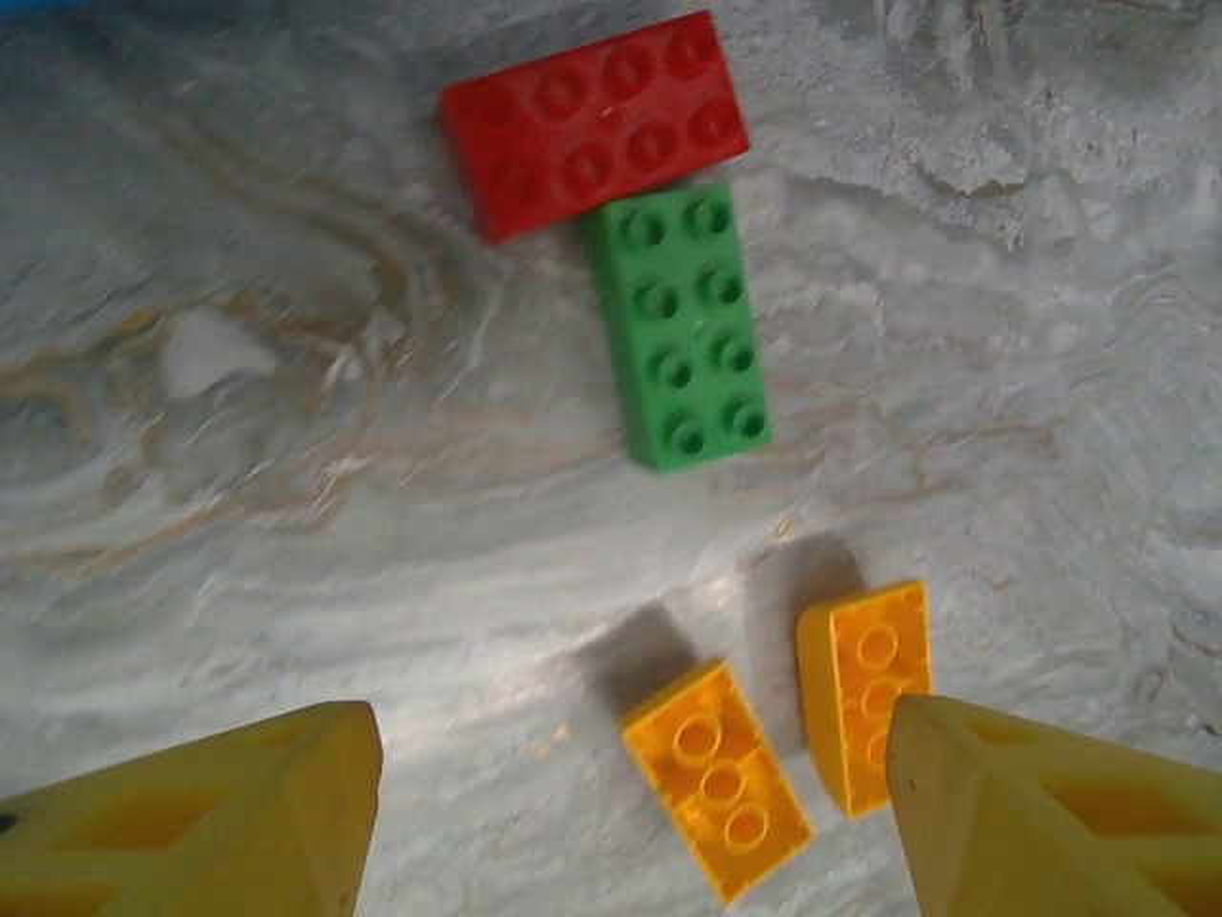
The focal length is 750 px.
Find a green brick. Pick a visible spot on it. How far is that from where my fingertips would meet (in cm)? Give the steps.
Where the fingertips would meet: at (630, 741), depth ≈ 9.3 cm
Green brick: at (669, 256), depth ≈ 17.0 cm
Forward = object depth - fingertip depth = 17.0 - 9.3 = 7.7 cm
Right of the fingertips ≈ 1.0 cm
Down from the fingertips ≈ -8.1 cm
Distance = √(forward² + right² + down²) = √(7.7² + 1.0² + (-8.1)²) = 11.2 cm
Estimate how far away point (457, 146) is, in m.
0.162
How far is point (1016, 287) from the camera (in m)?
0.227
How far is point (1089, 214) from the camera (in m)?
0.232
